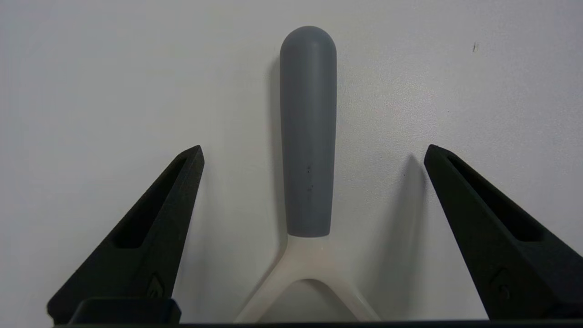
Prompt: Point to the peeler, then give the depth in centimeters.
Response: (x=308, y=136), 11 cm

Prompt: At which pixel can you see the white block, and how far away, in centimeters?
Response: I don't see a white block.

